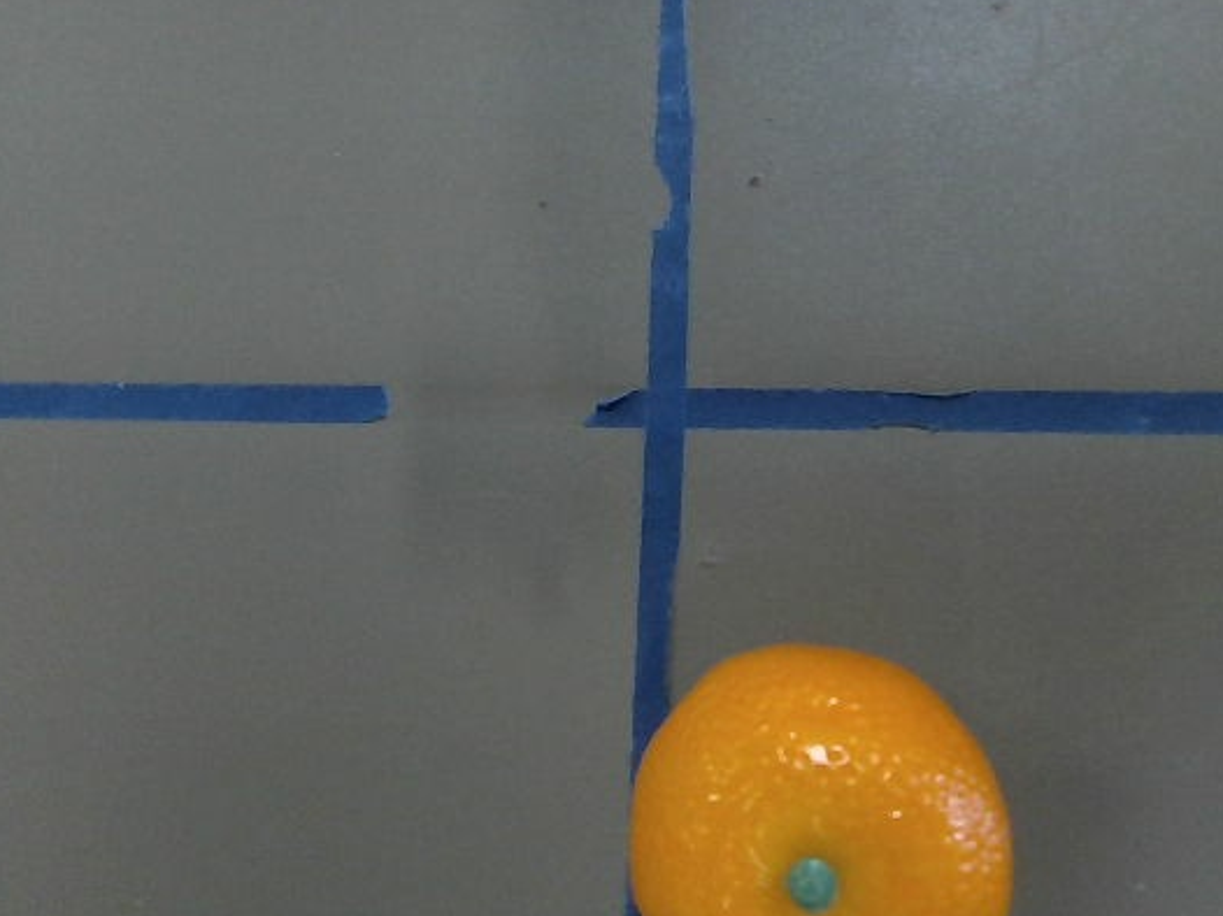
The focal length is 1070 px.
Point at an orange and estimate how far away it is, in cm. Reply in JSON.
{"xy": [817, 798], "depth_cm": 19.2}
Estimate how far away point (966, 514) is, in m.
0.254
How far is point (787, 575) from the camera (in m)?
0.258
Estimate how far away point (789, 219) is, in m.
0.269
